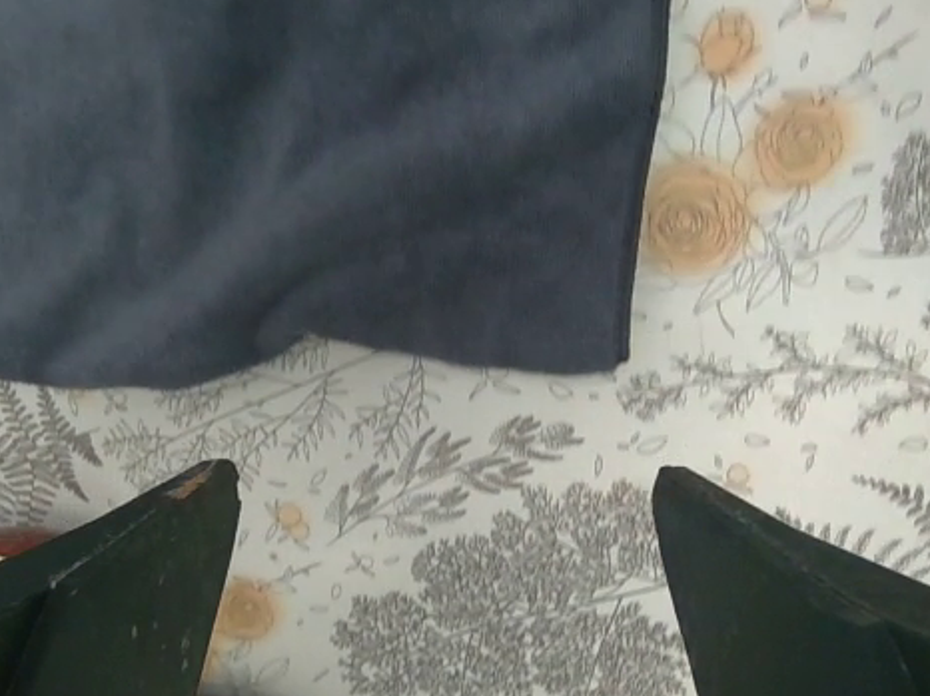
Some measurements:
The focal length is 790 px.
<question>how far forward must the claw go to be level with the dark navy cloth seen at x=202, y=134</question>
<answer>16.3 cm</answer>
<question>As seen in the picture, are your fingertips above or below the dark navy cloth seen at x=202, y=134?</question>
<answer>Below</answer>
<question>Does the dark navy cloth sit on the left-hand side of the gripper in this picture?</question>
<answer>Yep</answer>
